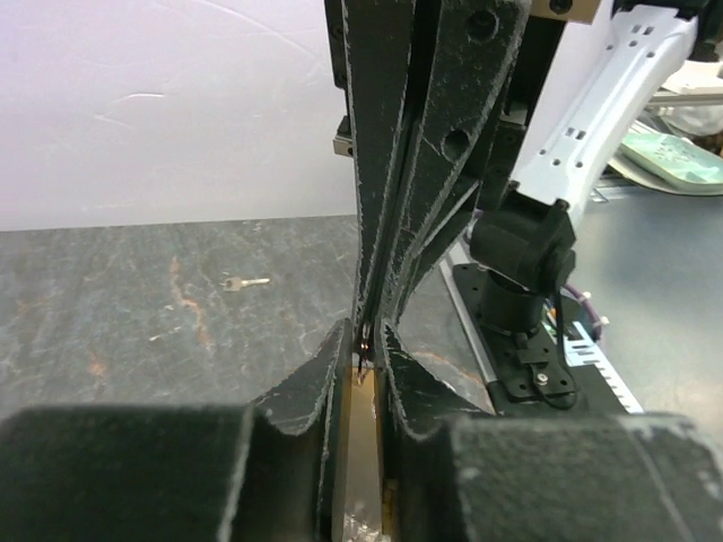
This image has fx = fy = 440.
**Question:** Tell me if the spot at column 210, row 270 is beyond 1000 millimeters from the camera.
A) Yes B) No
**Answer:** B

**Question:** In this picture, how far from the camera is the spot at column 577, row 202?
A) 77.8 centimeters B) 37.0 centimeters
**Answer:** B

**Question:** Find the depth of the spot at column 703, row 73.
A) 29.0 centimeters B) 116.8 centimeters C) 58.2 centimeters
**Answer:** B

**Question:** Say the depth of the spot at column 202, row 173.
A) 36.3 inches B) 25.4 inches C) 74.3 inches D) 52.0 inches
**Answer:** B

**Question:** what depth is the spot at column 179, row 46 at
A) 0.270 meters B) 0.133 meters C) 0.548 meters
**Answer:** C

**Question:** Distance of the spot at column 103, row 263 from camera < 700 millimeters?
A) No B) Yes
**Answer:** B

